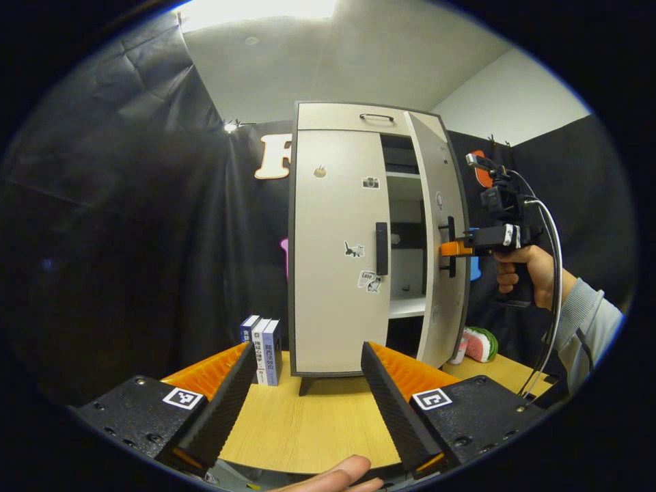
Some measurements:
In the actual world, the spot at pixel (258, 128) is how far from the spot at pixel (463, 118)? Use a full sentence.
The estimated distance from the spot at pixel (463, 118) to the spot at pixel (258, 128) is 84.8 inches.

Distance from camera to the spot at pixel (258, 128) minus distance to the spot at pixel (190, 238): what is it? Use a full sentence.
The extra depth of the spot at pixel (258, 128) over the spot at pixel (190, 238) is 13.4 inches.

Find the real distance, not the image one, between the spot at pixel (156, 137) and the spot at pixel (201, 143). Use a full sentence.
The distance separating the spot at pixel (156, 137) and the spot at pixel (201, 143) is roughly 12.4 inches.

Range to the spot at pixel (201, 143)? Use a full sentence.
From the look of it, the spot at pixel (201, 143) is 28.8 inches from the camera.

